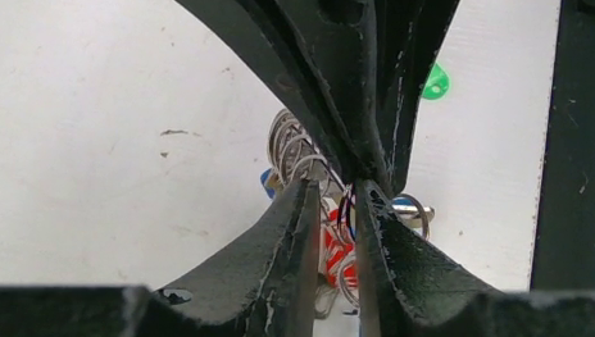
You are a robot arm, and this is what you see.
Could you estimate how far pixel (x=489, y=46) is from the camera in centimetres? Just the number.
37.0
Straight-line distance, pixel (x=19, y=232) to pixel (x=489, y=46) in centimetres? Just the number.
33.4
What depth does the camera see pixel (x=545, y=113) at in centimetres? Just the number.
34.4
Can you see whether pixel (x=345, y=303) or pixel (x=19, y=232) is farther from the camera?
pixel (x=19, y=232)
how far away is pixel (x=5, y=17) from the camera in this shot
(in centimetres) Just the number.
45.0
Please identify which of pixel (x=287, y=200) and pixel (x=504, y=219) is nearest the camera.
pixel (x=287, y=200)
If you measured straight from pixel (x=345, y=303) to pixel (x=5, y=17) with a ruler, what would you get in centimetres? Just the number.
35.0
